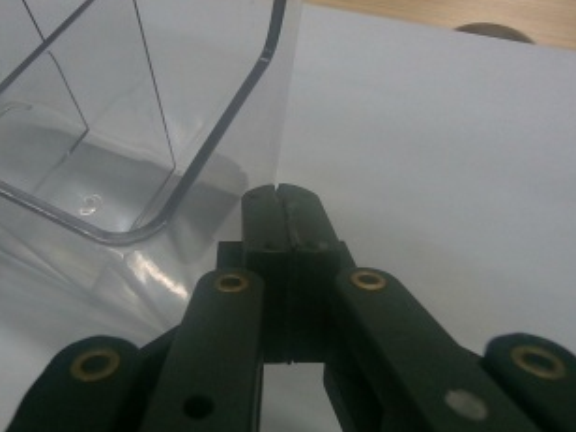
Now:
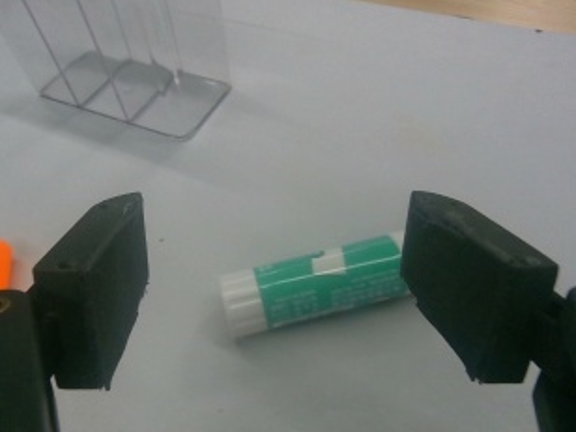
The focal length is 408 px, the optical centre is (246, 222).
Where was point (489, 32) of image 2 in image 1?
[546, 67]
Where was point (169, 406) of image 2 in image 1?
out of view
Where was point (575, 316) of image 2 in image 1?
on the gripper
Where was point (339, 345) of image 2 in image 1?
out of view
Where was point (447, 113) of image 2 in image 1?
[497, 238]
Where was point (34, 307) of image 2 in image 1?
on the gripper
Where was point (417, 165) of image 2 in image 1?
hidden
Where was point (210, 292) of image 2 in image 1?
out of view
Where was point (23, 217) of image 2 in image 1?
out of view
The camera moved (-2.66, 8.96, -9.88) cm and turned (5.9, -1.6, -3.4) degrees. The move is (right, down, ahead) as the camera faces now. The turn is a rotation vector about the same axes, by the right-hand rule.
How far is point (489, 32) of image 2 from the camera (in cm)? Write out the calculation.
Match in image 1: (546, 67)
Lens distortion: small
Without the rotation = (546, 67) rotated by (-5.9, 1.6, 3.4) degrees = (562, 129)
Disparity in y = 129 − 32 = 97 px
Pixels from centre = 129 − 222 = -93 px
Depth = (focal length × move down − pixels from centre × move ahead) ÷ disparity = (408 × 8.96 − (-93) × (-9.88)) ÷ 97 = (3655.68 − 918.84) ÷ 97 = 2736.84 ÷ 97 = 28.2 cm
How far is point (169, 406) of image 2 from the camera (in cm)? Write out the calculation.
Match in image 1: out of view, so can't triangulate
Estimated depth ≈ 15.6 cm
